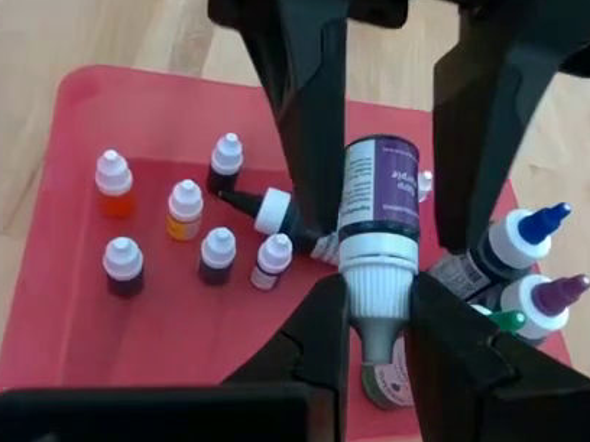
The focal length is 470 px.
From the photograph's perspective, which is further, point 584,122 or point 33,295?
point 584,122

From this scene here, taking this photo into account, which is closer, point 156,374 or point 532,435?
point 532,435

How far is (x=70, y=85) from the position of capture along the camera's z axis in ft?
0.745

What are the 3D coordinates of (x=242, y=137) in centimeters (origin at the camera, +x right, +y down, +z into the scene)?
(-3.2, -5.1, 28.7)

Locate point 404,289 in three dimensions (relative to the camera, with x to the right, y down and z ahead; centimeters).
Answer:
(2.3, 1.4, 9.6)

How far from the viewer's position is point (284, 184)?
31.0cm

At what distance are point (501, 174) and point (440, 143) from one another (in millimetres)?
29

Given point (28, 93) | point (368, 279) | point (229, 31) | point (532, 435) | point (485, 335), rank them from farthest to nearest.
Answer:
point (229, 31)
point (28, 93)
point (368, 279)
point (485, 335)
point (532, 435)

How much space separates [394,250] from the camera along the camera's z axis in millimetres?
103

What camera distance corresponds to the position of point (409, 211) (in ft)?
0.353

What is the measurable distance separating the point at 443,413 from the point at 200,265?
193 mm

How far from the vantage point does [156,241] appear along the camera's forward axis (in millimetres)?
270

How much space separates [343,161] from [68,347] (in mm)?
191

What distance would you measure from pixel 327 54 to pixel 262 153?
0.196m

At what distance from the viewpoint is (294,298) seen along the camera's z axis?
277 millimetres

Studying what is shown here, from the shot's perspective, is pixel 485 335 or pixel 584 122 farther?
pixel 584 122

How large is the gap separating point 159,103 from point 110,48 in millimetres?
112

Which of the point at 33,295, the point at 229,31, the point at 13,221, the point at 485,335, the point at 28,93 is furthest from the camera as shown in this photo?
the point at 229,31

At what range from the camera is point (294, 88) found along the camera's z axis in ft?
0.353

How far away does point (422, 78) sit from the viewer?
40.2 centimetres

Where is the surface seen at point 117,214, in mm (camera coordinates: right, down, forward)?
(-98, -4, 266)

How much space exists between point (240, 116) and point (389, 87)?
0.169 meters

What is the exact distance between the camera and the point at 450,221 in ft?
0.421
